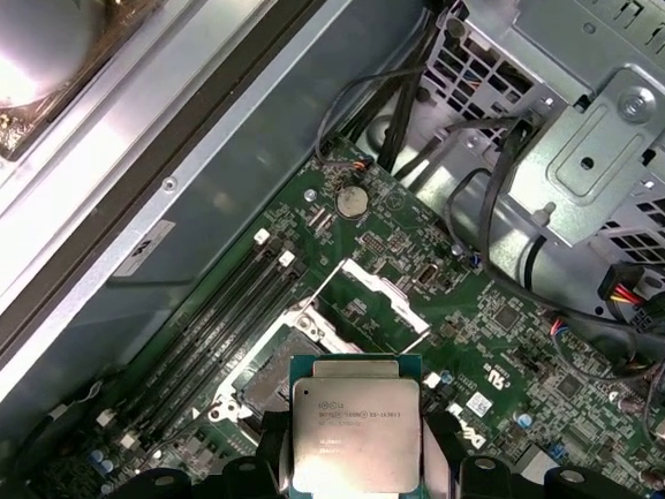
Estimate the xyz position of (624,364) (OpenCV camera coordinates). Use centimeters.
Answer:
(18.2, 7.2, 28.3)

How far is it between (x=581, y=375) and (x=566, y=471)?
21.5 cm

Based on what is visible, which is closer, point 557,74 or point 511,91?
point 557,74

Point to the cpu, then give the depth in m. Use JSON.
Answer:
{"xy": [356, 440], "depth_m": 0.145}

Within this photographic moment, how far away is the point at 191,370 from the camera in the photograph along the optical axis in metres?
0.29

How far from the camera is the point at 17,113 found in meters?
0.32

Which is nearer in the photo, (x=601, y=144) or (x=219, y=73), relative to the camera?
(x=219, y=73)

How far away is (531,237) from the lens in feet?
1.00

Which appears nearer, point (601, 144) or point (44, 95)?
point (601, 144)

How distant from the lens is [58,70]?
1.016 feet

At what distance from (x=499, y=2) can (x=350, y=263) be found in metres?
0.16

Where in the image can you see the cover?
[380,287]

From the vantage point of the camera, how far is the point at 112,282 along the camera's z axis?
18.3 centimetres

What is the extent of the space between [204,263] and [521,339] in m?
0.20

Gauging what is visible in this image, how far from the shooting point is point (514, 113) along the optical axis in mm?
256

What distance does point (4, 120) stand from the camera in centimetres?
32.0

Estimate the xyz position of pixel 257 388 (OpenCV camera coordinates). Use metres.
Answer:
(-0.048, 0.089, 0.288)

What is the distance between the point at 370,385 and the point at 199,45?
281 millimetres

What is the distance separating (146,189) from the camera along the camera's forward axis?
0.486ft
